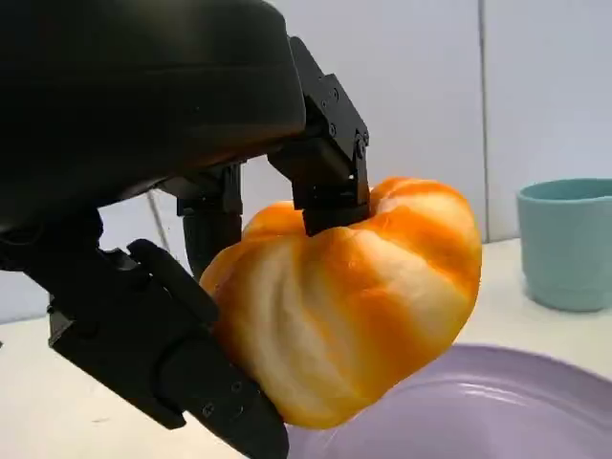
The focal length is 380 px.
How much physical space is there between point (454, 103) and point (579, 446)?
12.61 inches

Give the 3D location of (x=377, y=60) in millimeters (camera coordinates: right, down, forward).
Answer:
(67, -172, 378)

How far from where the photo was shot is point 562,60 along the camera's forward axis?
37.3 centimetres

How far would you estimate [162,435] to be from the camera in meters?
0.258

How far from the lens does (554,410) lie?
201mm

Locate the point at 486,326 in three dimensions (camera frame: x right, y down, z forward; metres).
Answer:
(0.142, 0.078, 0.303)

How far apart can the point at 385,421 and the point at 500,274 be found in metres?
0.226

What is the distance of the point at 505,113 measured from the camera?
15.64 inches

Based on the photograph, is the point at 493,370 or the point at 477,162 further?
the point at 477,162

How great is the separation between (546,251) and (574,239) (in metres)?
0.022

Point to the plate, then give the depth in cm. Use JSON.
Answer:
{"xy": [478, 412], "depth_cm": 21.1}

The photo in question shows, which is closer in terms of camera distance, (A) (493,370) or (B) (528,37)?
(A) (493,370)

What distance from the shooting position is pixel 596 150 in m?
0.414

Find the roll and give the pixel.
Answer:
(353,297)

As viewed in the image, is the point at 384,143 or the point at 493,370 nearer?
the point at 493,370

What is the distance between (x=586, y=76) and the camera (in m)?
0.379

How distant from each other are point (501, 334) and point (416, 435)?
12.7 centimetres

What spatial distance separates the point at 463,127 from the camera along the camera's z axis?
404mm

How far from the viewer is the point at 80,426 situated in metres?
0.278
